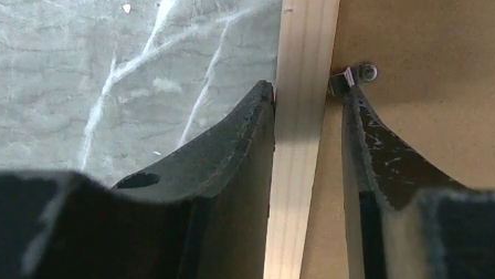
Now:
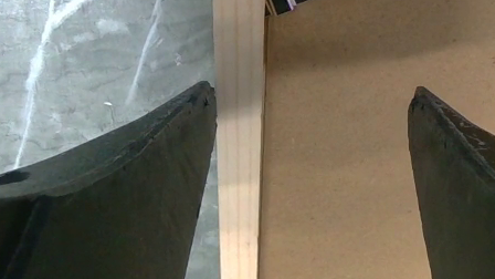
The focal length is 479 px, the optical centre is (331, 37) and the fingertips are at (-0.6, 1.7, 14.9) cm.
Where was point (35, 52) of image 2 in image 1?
[95, 102]
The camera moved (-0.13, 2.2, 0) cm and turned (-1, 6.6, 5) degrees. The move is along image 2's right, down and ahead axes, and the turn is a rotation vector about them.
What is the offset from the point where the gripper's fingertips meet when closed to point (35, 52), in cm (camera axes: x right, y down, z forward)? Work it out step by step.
In image 1: (95, 102)
Lens distortion: small
Without the rotation = (95, 102) rotated by (1, -6.6, -5) degrees = (30, 122)
Disparity in y = 122 - 52 = 70 px
Pixels from centre = 122 - 37 = 85 px
Depth = (focal length × move down - pixels from centre × move ahead) / disparity = (479 × 2.2 - 85 × 0) / 70 = (1053.8 - 0) / 70 = 1053.8 / 70 = 15.1 cm
Right of the camera = (x - centre x) × depth / focal length = (35 - 331) × 15.1 / 479 = -9.3 cm
Down from the camera = (y - centre y) × depth / focal length = (52 - 37) × 15.1 / 479 = 0.5 cm
Offset = (right, down, depth) - fingertips = (-9.3, 0.5, 15.1) - (-0.6, 1.7, 14.9) = (-8.7, -1.2, 0.2) cm
Would closing now pinch that exact spot? no
